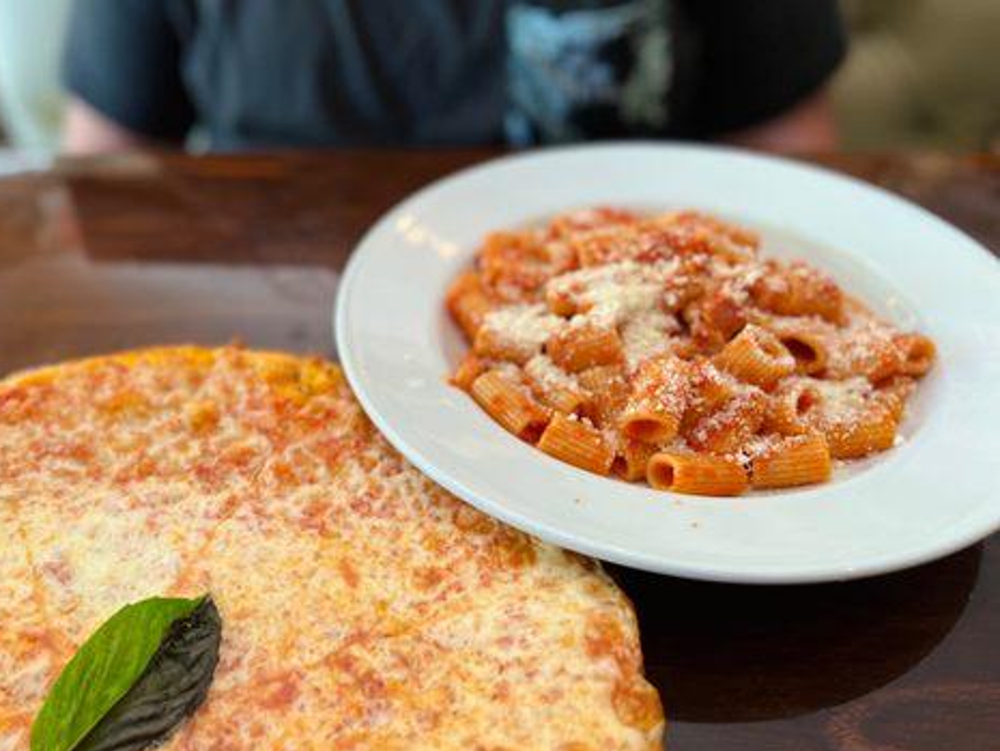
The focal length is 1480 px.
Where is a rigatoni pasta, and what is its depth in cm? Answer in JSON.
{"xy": [678, 353], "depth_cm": 52.1}
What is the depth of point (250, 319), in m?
0.606
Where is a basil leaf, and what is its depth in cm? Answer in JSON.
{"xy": [125, 687], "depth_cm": 43.6}
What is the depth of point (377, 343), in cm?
53.3
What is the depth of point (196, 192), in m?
0.689
